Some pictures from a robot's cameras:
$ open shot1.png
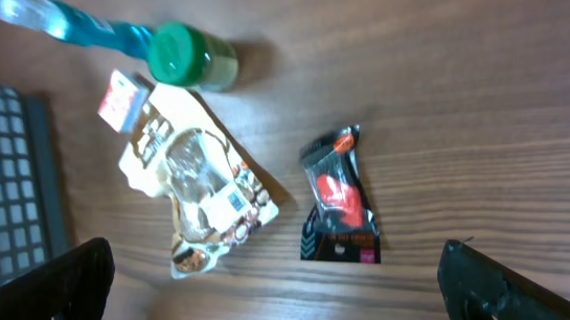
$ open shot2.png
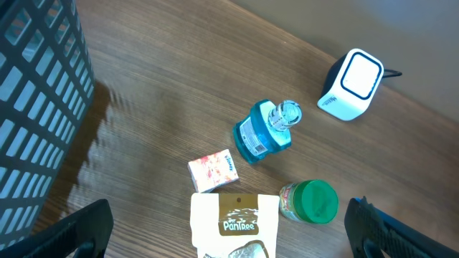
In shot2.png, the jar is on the right.
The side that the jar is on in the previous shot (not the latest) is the left.
